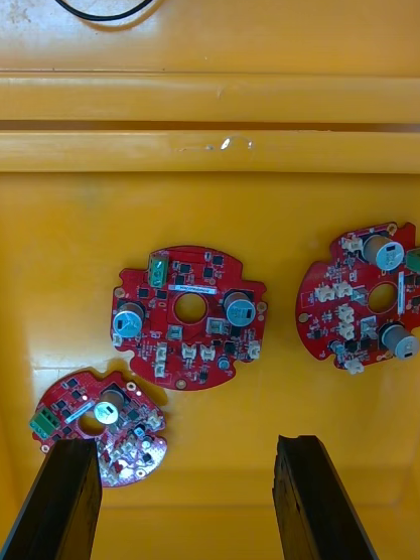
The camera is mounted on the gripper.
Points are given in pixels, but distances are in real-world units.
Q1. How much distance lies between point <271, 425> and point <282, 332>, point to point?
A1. 7.6 centimetres

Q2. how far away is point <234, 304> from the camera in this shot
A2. 22.2 centimetres

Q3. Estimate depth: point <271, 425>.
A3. 28.6 centimetres

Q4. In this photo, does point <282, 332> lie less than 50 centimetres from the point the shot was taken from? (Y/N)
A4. Y

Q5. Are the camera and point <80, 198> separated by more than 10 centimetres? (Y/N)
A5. Y

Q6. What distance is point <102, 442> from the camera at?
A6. 27.4 centimetres

